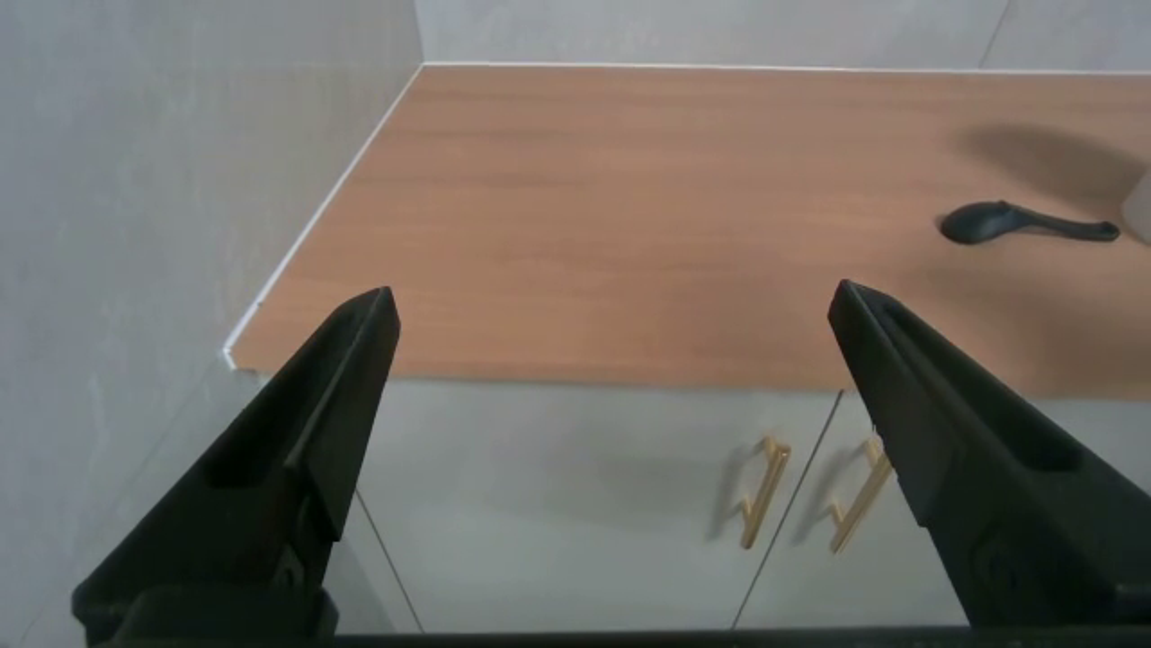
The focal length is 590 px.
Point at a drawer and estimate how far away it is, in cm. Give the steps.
Pixel: (553, 492)
Opposite edges: (365, 504), (782, 516)
Size in pixels = sqrt((782 - 365)^2 + (516 - 504)^2) = 417 px
Physical size: about 38.7 cm
Distance = focal length * physical size / size in pixels = 590 * 38.7 / 417 = 54.8 cm
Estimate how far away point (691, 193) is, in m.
0.558
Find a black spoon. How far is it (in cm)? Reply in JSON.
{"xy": [981, 222], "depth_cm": 49.3}
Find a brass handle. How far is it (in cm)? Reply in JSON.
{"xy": [777, 450], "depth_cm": 45.0}
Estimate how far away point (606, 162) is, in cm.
60.1
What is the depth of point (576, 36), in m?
0.788
